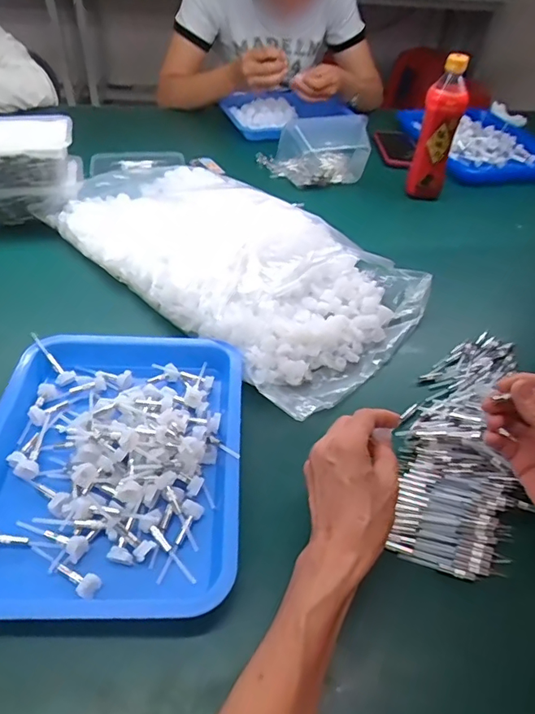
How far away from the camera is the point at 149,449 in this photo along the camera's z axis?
430 millimetres

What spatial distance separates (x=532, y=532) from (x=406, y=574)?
122 mm

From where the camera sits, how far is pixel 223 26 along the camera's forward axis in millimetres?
1219

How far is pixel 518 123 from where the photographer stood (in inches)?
47.84

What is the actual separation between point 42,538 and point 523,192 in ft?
3.334

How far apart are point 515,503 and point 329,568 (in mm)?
214

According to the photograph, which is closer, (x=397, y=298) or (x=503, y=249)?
(x=397, y=298)

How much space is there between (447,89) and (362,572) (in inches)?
30.43

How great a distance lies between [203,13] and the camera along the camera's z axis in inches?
48.03

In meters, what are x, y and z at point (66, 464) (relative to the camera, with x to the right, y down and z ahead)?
(-0.179, 0.096, 0.438)

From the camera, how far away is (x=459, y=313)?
1.007m

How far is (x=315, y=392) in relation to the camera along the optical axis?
1.715ft

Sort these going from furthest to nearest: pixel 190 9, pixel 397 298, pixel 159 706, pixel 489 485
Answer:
pixel 190 9
pixel 397 298
pixel 489 485
pixel 159 706

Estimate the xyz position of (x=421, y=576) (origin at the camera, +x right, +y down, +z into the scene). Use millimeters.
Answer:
(123, 175, 394)

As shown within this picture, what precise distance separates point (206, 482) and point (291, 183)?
653mm

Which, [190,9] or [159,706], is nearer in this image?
[159,706]

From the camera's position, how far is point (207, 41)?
127.2 cm

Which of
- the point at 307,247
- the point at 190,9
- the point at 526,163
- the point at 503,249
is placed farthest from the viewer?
the point at 190,9

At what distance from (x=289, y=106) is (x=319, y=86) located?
0.107 m

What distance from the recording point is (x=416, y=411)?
50.8 cm

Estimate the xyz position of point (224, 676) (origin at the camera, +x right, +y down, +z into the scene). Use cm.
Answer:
(-3.0, 21.9, 33.7)

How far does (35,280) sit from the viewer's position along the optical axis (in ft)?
2.390

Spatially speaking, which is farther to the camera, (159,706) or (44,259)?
(44,259)
